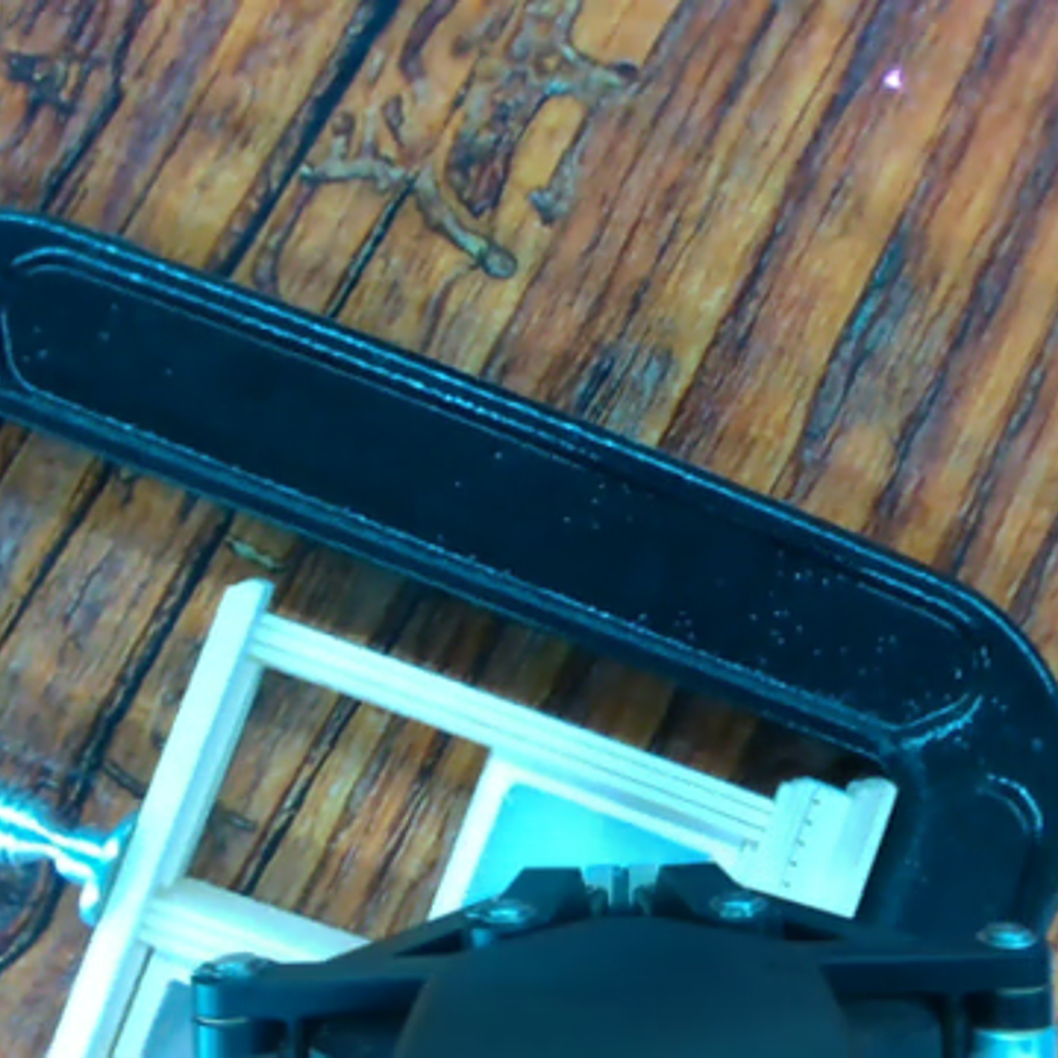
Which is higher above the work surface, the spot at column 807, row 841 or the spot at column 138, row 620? spot at column 807, row 841
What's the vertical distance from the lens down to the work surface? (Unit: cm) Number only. 30.5
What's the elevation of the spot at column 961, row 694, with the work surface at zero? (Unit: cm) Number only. 1.7
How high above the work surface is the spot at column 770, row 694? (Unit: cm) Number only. 1.8
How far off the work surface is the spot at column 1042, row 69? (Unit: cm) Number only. 0.0
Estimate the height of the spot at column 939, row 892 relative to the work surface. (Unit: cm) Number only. 1.6
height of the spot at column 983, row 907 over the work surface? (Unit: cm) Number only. 1.6
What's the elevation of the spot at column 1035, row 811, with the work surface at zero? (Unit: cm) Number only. 1.7
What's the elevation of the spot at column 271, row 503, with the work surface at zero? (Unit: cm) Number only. 1.8
